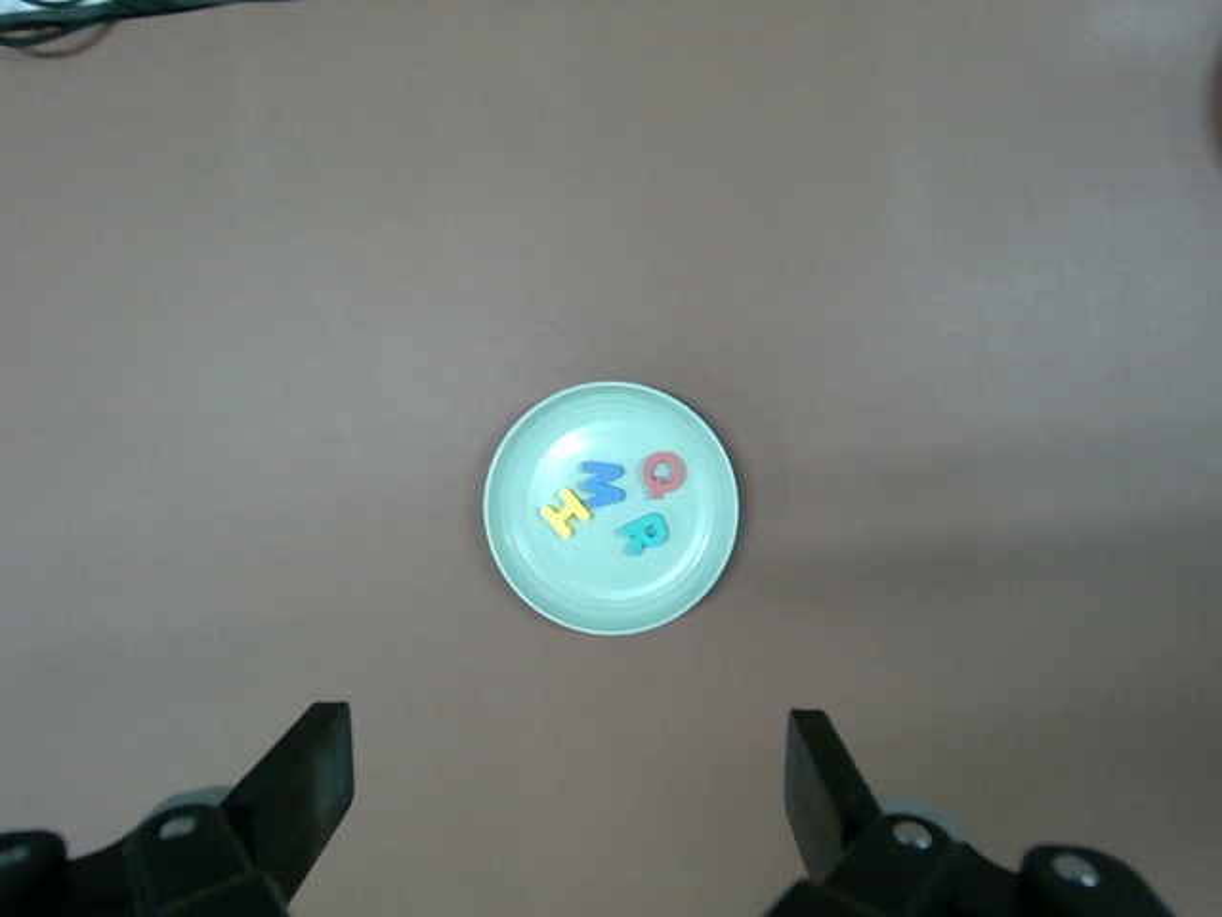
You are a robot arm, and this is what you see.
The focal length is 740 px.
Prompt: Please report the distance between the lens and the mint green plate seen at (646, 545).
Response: 59.8 centimeters.

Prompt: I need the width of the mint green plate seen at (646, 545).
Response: 20.0 centimeters.

